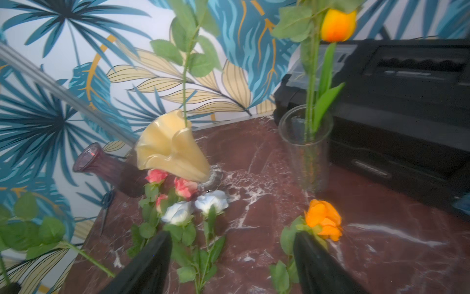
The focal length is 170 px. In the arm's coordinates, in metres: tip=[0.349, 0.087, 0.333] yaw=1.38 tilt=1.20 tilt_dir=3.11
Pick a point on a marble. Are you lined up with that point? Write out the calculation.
Marble: at (402, 248)
Spot straight below the gripper: (295, 278)
Offset right in the image ~ 0.188 m
Offset up in the image ~ 0.036 m
Image right, in the arm's axes = (cos(yaw), sin(yaw)) = (cos(1.38), sin(1.38)) = (0.190, 0.982)
Image up, in the arm's axes = (-sin(yaw), cos(yaw)) = (-0.982, 0.190)
Move = offset right * image right + offset up * image up = 0.188 * (0.190, 0.982) + 0.036 * (-0.982, 0.190) = (0.000, 0.191) m
New position = tip + move = (0.349, 0.087) + (0.000, 0.191) = (0.349, 0.278) m
Distance to move = sqrt(0.000**2 + 0.191**2) = 0.191 m
Lined up (within 0.02 m)? 0.191 >= 0.02, so no
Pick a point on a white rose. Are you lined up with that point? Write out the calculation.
White rose: at (178, 212)
Spot straight below the gripper: (295, 278)
Offset right in the image ~ -0.267 m
Offset up in the image ~ 0.135 m
Image right, in the arm's axes = (cos(yaw), sin(yaw)) = (cos(1.38), sin(1.38)) = (0.190, 0.982)
Image up, in the arm's axes = (-sin(yaw), cos(yaw)) = (-0.982, 0.190)
Move = offset right * image right + offset up * image up = -0.267 * (0.190, 0.982) + 0.135 * (-0.982, 0.190) = (-0.183, -0.237) m
New position = tip + move = (0.349, 0.087) + (-0.183, -0.237) = (0.166, -0.150) m
Distance to move = sqrt((-0.183)**2 + (-0.237)**2) = 0.299 m
Lined up (within 0.02 m)? 0.299 >= 0.02, so no
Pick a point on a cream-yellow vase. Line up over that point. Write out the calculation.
Cream-yellow vase: at (164, 133)
Spot straight below the gripper: (295, 278)
Offset right in the image ~ -0.240 m
Offset up in the image ~ 0.273 m
Image right, in the arm's axes = (cos(yaw), sin(yaw)) = (cos(1.38), sin(1.38)) = (0.190, 0.982)
Image up, in the arm's axes = (-sin(yaw), cos(yaw)) = (-0.982, 0.190)
Move = offset right * image right + offset up * image up = -0.240 * (0.190, 0.982) + 0.273 * (-0.982, 0.190) = (-0.314, -0.184) m
New position = tip + move = (0.349, 0.087) + (-0.314, -0.184) = (0.035, -0.097) m
Distance to move = sqrt((-0.314)**2 + (-0.184)**2) = 0.364 m
Lined up to begin with (within 0.02 m)? 0.364 >= 0.02, so no
